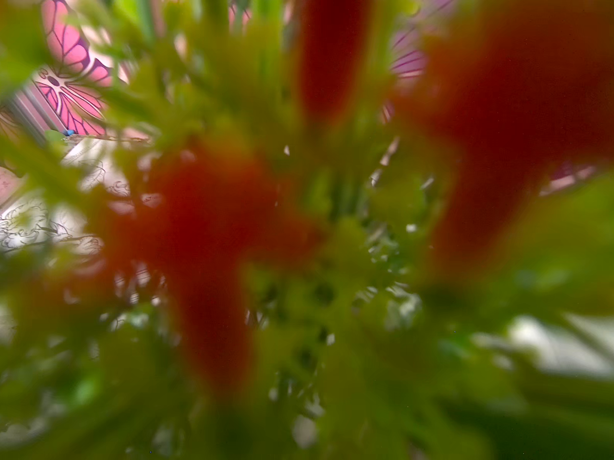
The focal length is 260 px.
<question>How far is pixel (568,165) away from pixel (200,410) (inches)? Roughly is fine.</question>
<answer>3 in</answer>
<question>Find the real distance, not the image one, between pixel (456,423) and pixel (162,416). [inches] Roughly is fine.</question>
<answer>3 in</answer>
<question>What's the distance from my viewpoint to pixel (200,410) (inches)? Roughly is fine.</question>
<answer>2 in</answer>
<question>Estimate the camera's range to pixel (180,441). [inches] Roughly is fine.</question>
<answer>2 in</answer>
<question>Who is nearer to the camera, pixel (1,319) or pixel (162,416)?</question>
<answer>Pixel (1,319)</answer>
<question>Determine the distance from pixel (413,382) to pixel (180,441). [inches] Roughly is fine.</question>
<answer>2 in</answer>
